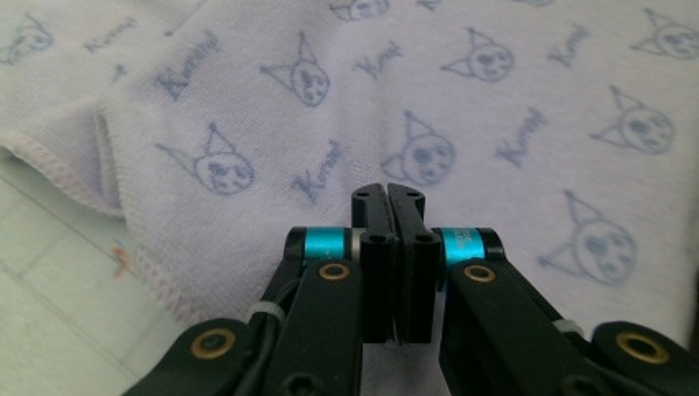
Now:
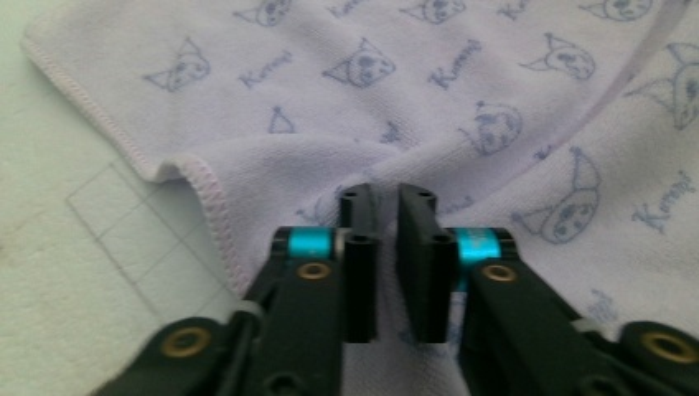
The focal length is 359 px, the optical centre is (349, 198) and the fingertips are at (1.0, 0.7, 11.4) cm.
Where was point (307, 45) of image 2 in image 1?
[150, 11]
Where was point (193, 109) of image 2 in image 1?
[35, 77]
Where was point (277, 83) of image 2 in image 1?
[121, 46]
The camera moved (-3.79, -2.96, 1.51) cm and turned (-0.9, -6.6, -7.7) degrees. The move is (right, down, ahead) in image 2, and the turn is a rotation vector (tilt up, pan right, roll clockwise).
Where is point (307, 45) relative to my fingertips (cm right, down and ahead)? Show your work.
Same point in image 1: (150, 11)
Lens distortion: small
Corrected for the turn = (150, 11) rotated by (0.9, 6.6, 7.7) degrees = (225, -8)
Parallax in x = 225 − 307 = -82 px
Pixels from centre = 225 − 349 = -124 px
Depth = (focal length × move right − pixels from centre × move ahead) / parallax = (359 × (-3.79) − (-124) × 1.51) / (-82) = (-1360.61 − (-187.24)) / (-82) = -1173.37 / (-82) = 14.3 cm
Right of the camera = (x − centre x) × depth / focal length = (307 − 349) × 14.3 / 359 = -1.7 cm
Down from the camera = (y − centre y) × depth / focal length = (45 − 198) × 14.3 / 359 = -6.1 cm
From the fingertips = (right, down, depth) − fingertips = (-1.7, -6.1, 14.3) − (1.0, 0.7, 11.4) = (-2.7, -6.8, 2.9) cm
Is that point where the fingertips would close? no
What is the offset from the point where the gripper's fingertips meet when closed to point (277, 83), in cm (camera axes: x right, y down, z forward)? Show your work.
Same point in image 1: (121, 46)
Lens distortion: small
Corrected for the turn = (121, 46) rotated by (0.9, 6.6, 7.7) degrees = (195, 24)
Parallax in x = 195 − 277 = -82 px
Pixels from centre = 195 − 349 = -154 px
Depth = (focal length × move right − pixels from centre × move ahead) / parallax = (359 × (-3.79) − (-154) × 1.51) / (-82) = (-1360.61 − (-232.54)) / (-82) = -1128.07 / (-82) = 13.8 cm
Right of the camera = (x − centre x) × depth / focal length = (277 − 349) × 13.8 / 359 = -2.8 cm
Down from the camera = (y − centre y) × depth / focal length = (83 − 198) × 13.8 / 359 = -4.4 cm
From the fingertips = (right, down, depth) − fingertips = (-2.8, -4.4, 13.8) − (1.0, 0.7, 11.4) = (-3.8, -5.1, 2.4) cm
Is that point where the fingertips would close? no
